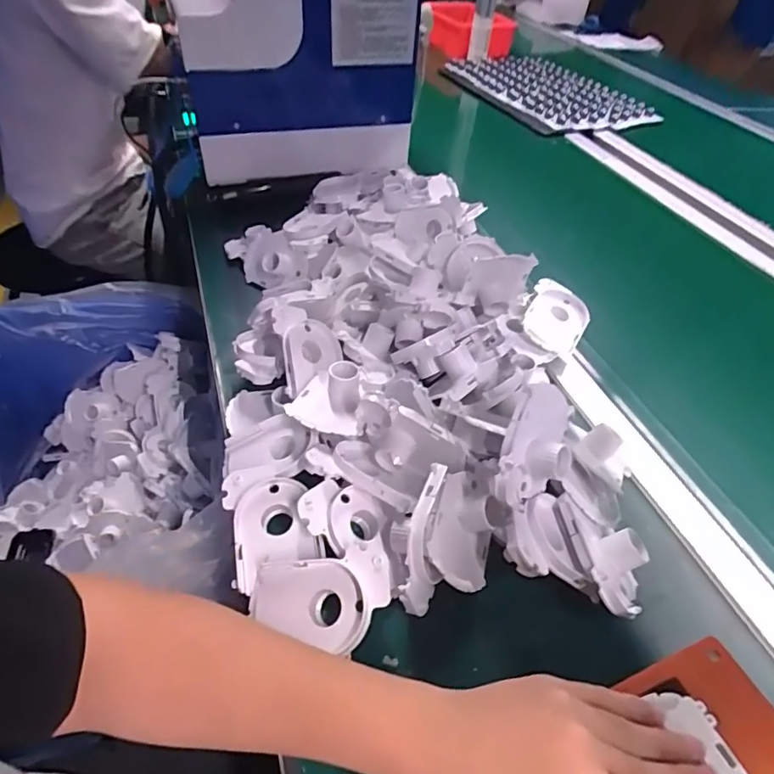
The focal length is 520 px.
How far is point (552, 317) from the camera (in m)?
0.572
